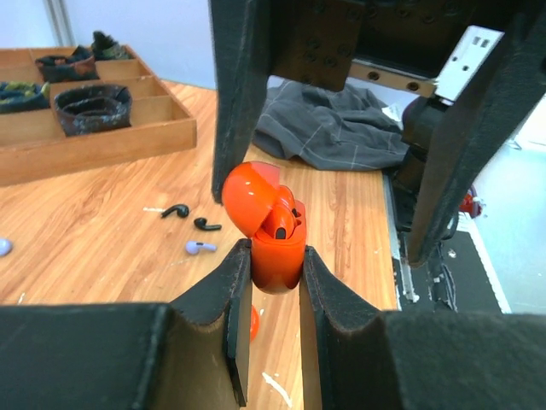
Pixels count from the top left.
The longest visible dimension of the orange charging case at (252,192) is 2.0 inches.
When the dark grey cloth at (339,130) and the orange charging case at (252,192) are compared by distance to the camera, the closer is the orange charging case.
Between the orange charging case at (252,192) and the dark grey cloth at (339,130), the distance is 18.7 inches.
